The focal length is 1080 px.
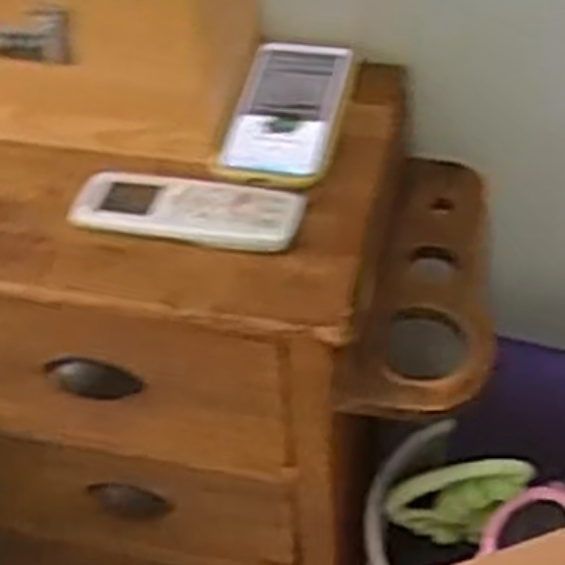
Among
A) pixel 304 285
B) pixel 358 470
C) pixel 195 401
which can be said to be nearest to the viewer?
pixel 304 285

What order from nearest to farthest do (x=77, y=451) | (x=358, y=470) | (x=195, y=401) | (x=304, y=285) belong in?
(x=304, y=285) → (x=195, y=401) → (x=77, y=451) → (x=358, y=470)

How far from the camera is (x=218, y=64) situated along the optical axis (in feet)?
2.509

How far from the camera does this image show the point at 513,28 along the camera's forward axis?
0.811m

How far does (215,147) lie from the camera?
2.618 feet

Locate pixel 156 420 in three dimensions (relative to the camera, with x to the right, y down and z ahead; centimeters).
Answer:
(-10.0, 10.9, 85.3)

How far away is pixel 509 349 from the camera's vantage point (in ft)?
3.076

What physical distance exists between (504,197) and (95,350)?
1.228 feet

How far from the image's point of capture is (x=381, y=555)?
1.077 metres

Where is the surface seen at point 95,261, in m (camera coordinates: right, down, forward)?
(-0.131, -0.015, 0.749)

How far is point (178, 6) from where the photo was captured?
2.400ft

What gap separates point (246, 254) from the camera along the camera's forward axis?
740 millimetres

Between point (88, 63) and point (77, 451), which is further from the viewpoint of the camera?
point (77, 451)

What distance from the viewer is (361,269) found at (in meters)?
0.758

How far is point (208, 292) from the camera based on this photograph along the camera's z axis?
721 mm

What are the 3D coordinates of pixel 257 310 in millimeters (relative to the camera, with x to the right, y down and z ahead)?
(-17, 19, 713)

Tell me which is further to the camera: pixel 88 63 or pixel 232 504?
pixel 232 504

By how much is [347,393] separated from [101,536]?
37.1 cm

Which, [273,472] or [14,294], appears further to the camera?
[273,472]

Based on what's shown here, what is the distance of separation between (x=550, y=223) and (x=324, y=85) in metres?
0.240

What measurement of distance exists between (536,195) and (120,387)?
385mm

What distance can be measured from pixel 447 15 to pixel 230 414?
0.350m

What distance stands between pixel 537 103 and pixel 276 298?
0.292 metres
